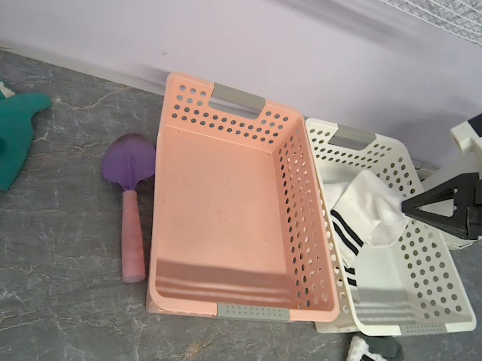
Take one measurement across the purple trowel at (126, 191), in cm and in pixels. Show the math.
True size: about 19.2 cm
Opposite edges: (122, 279), (130, 132)
Size in pixels = sqrt((130 - 122)^2 + (279 - 132)^2) = 147 px
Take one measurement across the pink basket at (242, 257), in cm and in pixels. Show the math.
True size: about 22.0 cm
Opposite edges: (154, 192), (321, 203)
Size in pixels = sqrt((321 - 154)^2 + (203 - 192)^2) = 167 px
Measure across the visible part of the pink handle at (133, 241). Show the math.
True size: about 10.3 cm
Opposite edges: (133, 191), (133, 282)
Size in pixels = 282 - 191 = 91 px
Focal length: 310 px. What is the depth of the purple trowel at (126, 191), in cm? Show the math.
Distance = focal length * true size / size in pixels = 310 * 19.2 / 147 = 40.5 cm
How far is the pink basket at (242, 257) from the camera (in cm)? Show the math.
Distance = focal length * true size / size in pixels = 310 * 22.0 / 167 = 40.8 cm
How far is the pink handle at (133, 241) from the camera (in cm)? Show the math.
Distance = focal length * true size / size in pixels = 310 * 10.3 / 91 = 35.1 cm
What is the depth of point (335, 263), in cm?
38.4
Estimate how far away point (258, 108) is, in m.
0.458
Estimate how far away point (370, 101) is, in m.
0.577
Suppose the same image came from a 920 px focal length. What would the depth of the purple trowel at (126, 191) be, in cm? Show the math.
Distance = focal length * true size / size in pixels = 920 * 19.2 / 147 = 120.2 cm
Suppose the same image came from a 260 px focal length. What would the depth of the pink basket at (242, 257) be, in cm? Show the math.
Distance = focal length * true size / size in pixels = 260 * 22.0 / 167 = 34.3 cm
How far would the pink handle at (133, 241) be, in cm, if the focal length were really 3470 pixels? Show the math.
Distance = focal length * true size / size in pixels = 3470 * 10.3 / 91 = 392.8 cm
